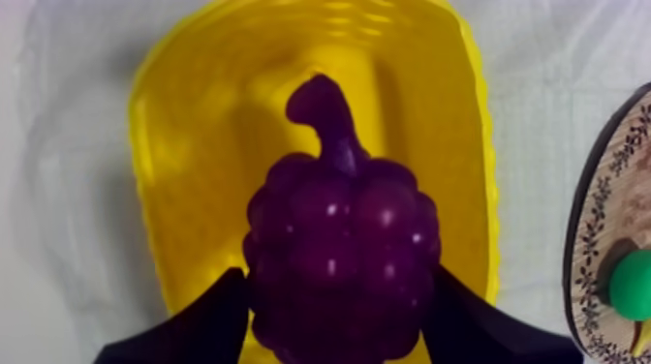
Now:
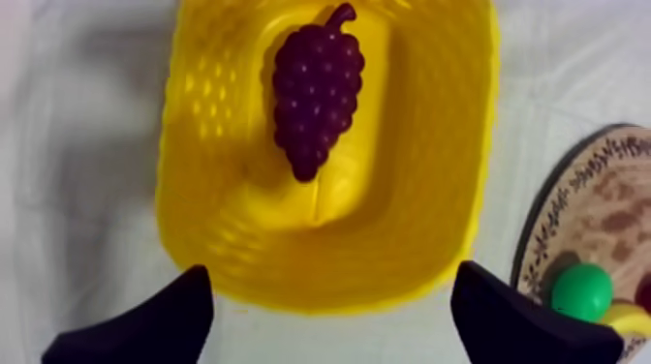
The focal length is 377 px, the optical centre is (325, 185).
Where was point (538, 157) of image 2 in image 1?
[569, 149]
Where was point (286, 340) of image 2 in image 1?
out of view
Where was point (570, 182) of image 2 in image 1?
[609, 167]
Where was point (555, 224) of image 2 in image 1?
[601, 217]
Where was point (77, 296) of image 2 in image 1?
out of view
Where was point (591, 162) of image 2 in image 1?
[629, 137]
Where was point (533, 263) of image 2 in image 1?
[584, 265]
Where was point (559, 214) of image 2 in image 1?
[604, 205]
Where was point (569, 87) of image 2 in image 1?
[587, 59]
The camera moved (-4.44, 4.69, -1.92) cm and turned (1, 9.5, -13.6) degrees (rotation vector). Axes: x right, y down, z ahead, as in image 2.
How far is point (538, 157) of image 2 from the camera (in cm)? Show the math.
Same point in image 1: (569, 149)
Lens distortion: too large to triangulate
Estimated depth ≈ 32.5 cm
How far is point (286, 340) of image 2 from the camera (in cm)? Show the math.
Same point in image 1: out of view, so can't triangulate
Estimated depth ≈ 33.2 cm
